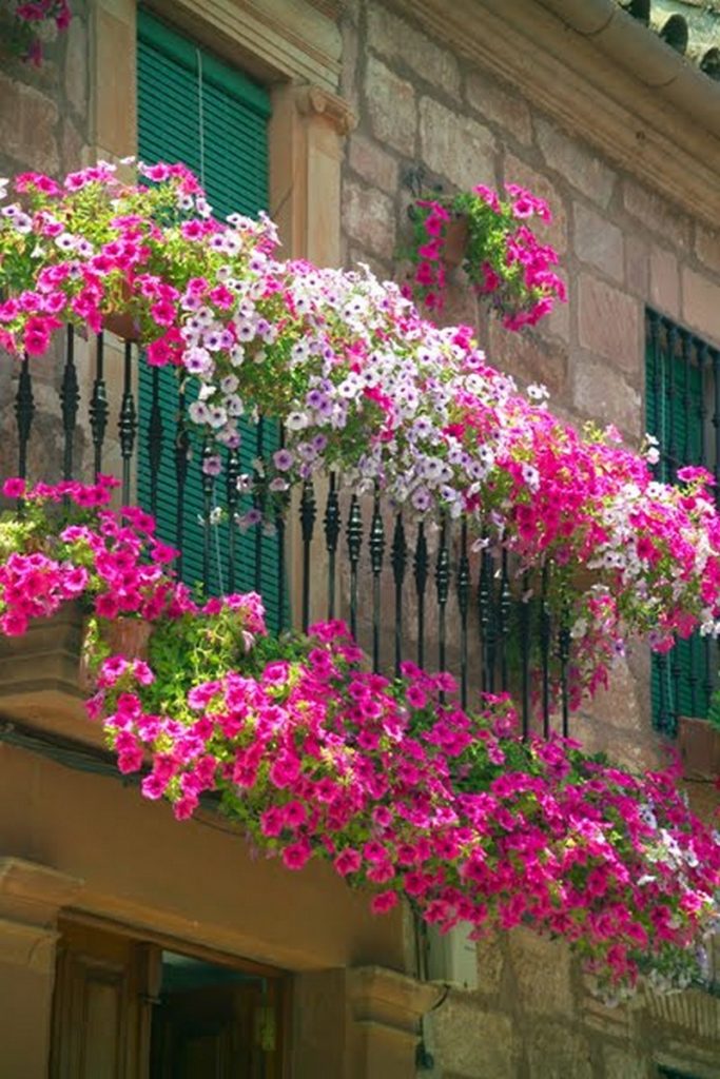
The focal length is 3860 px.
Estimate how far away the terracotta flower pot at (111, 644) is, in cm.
1034.0
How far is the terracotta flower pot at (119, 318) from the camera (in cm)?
1091.0
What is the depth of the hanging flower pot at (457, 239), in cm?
1350.7
